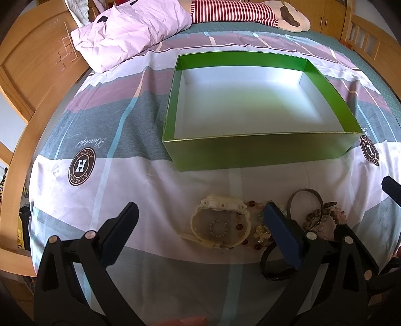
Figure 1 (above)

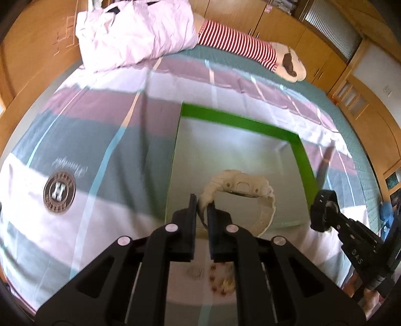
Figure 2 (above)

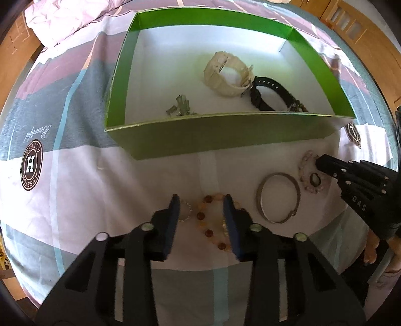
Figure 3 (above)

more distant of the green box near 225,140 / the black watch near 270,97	black watch
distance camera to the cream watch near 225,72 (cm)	19.5
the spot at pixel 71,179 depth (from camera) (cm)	13.6
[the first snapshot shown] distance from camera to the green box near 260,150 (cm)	16.4
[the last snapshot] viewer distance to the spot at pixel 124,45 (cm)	10.7
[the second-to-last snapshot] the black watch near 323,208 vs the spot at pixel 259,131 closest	black watch near 323,208
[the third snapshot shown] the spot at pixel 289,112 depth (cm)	9.9
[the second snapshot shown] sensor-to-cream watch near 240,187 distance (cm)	11.0
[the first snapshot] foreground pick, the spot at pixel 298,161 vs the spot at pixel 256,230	spot at pixel 256,230
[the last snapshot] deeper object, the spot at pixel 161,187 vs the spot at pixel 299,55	spot at pixel 299,55
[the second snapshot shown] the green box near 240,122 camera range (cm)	29.6
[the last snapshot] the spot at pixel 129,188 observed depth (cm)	14.2
